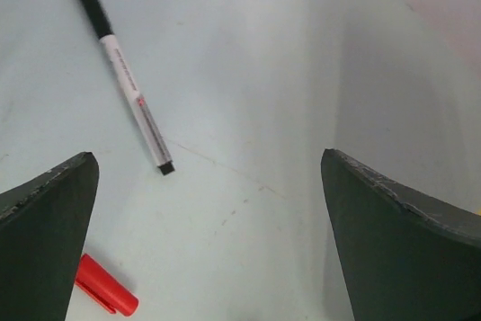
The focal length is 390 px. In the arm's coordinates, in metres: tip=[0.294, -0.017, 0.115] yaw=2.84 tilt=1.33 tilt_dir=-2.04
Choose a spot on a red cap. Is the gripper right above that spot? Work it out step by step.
Red cap: pixel (106, 286)
Where the gripper would land: (107, 206)
Offset right in the image ≈ 0.001 m
Offset up in the image ≈ -0.045 m
Image right, in the arm's axes = (cos(yaw), sin(yaw)) = (cos(2.84), sin(2.84)) = (-0.955, 0.297)
Image up, in the arm's axes = (-sin(yaw), cos(yaw)) = (-0.297, -0.955)
Move = offset right × image right + offset up × image up = 0.001 × (-0.955, 0.297) + (-0.045) × (-0.297, -0.955) = (0.012, 0.043) m
New position = tip + move = (0.294, -0.017) + (0.012, 0.043) = (0.306, 0.026) m
Length of the move = √(0.012² + 0.043²) = 0.045 m
Lined up (within 0.02 m)? 0.045 ≥ 0.02, so no
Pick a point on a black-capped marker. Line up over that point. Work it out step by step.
Black-capped marker: pixel (121, 77)
Where the gripper would land: (107, 206)
Offset right in the image ≈ -0.002 m
Offset up in the image ≈ 0.083 m
Image right, in the arm's axes = (cos(yaw), sin(yaw)) = (cos(2.84), sin(2.84)) = (-0.955, 0.297)
Image up, in the arm's axes = (-sin(yaw), cos(yaw)) = (-0.297, -0.955)
Move = offset right × image right + offset up × image up = -0.002 × (-0.955, 0.297) + 0.083 × (-0.297, -0.955) = (-0.023, -0.080) m
New position = tip + move = (0.294, -0.017) + (-0.023, -0.080) = (0.271, -0.097) m
Length of the move = √((-0.023)² + (-0.080)²) = 0.083 m
Lined up already (within 0.02 m)? 0.083 ≥ 0.02, so no
